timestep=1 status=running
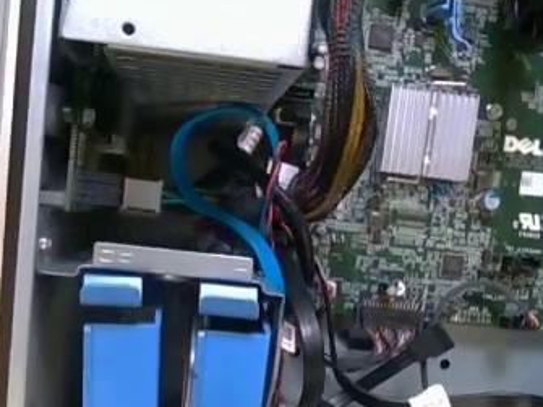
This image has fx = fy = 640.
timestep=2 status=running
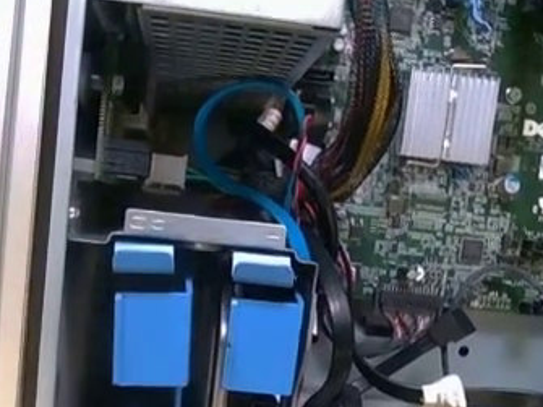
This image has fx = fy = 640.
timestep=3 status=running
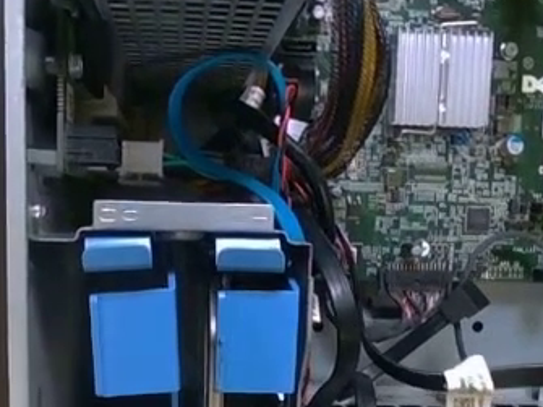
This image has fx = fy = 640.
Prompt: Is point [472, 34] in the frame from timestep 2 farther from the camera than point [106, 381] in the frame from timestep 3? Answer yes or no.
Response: Yes

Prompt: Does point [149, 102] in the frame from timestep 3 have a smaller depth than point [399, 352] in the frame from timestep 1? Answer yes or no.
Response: Yes

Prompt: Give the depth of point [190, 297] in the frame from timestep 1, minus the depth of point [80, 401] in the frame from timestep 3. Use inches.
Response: -1.2

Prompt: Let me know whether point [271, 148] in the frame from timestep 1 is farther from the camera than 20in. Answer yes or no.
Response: No

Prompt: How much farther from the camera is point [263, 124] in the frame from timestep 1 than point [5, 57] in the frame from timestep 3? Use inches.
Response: 3.6

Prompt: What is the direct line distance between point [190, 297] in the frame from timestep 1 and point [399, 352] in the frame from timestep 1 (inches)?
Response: 6.1

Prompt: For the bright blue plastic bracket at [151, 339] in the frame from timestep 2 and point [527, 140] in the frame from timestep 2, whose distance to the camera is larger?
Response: point [527, 140] in the frame from timestep 2

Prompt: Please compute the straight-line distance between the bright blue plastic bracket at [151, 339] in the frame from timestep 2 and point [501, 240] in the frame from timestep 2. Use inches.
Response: 8.5

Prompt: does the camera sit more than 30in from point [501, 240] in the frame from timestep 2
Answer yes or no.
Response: No

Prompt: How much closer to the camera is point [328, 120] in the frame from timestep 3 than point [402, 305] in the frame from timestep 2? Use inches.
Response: 3.2

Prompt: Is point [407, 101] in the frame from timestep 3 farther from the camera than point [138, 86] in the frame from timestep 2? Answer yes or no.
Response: Yes

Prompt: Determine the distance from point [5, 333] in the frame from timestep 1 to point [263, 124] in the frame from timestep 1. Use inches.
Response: 4.5

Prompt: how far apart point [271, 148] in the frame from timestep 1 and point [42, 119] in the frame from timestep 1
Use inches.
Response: 3.7

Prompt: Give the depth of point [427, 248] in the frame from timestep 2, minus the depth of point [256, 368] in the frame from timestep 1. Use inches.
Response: 5.7

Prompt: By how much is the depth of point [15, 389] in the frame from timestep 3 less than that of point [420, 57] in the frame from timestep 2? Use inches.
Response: 7.3

